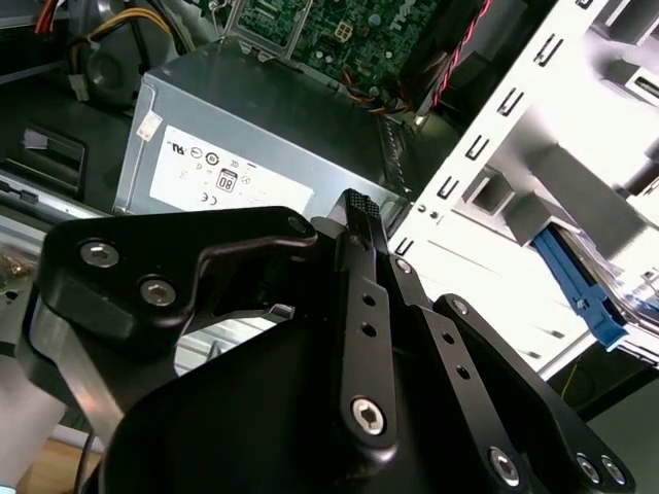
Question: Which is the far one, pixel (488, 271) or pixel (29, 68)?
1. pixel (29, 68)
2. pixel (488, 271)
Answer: 2

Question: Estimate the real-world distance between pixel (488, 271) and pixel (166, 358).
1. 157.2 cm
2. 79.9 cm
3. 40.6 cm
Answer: 3

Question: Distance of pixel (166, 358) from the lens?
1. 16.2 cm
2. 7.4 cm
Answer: 2

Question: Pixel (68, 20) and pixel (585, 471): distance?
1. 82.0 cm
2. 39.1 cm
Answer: 2

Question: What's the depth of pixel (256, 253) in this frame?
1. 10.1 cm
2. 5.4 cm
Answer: 1

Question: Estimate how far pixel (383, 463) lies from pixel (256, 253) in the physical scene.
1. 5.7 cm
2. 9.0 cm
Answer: 1

